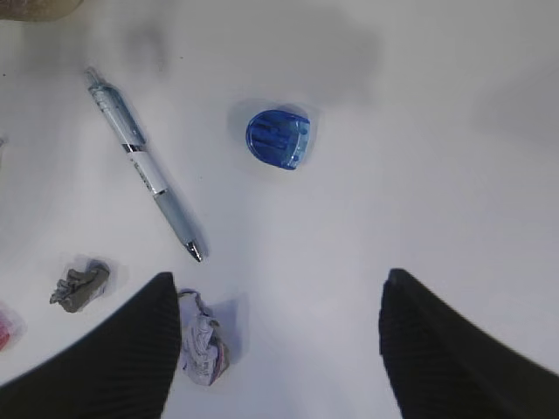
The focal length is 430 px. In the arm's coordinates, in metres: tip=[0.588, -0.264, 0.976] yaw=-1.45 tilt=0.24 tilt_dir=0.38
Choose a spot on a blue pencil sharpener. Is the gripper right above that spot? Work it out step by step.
Blue pencil sharpener: pixel (276, 133)
Going straight down, the gripper lands at: (288, 178)
Error right in the image ≈ -0.007 m
Error up in the image ≈ 0.031 m
Image right, in the arm's axes = (cos(yaw), sin(yaw)) = (cos(-1.45), sin(-1.45)) = (0.121, -0.993)
Image up, in the arm's axes = (-sin(yaw), cos(yaw)) = (0.993, 0.121)
Move = error right × image right + error up × image up = -0.007 × (0.121, -0.993) + 0.031 × (0.993, 0.121) = (0.030, 0.011) m
New position = tip + move = (0.588, -0.264) + (0.030, 0.011) = (0.618, -0.253) m
Length of the move = √(0.030² + 0.011²) = 0.032 m
Lined up (within 0.02 m)? 0.032 ≥ 0.02, so no
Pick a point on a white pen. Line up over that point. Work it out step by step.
White pen: pixel (107, 98)
Going straight down, the gripper lands at: (288, 178)
Error right in the image ≈ -0.120 m
Error up in the image ≈ 0.054 m
Image right, in the arm's axes = (cos(yaw), sin(yaw)) = (cos(-1.45), sin(-1.45)) = (0.121, -0.993)
Image up, in the arm's axes = (-sin(yaw), cos(yaw)) = (0.993, 0.121)
Move = error right × image right + error up × image up = -0.120 × (0.121, -0.993) + 0.054 × (0.993, 0.121) = (0.039, 0.126) m
New position = tip + move = (0.588, -0.264) + (0.039, 0.126) = (0.627, -0.138) m
Length of the move = √(0.039² + 0.126²) = 0.132 m
Lined up before the move (within 0.02 m)? 0.132 ≥ 0.02, so no
